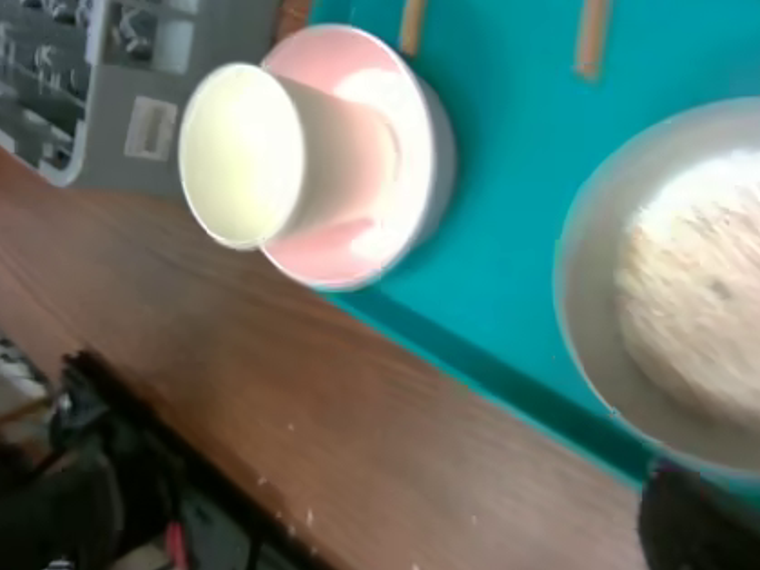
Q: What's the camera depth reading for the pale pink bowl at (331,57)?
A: roughly 270 mm
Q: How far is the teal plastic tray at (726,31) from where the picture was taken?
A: roughly 217 mm
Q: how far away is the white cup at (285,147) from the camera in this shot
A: roughly 232 mm
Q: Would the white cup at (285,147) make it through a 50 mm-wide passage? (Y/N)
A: N
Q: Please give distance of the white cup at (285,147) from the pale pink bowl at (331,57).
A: roughly 64 mm
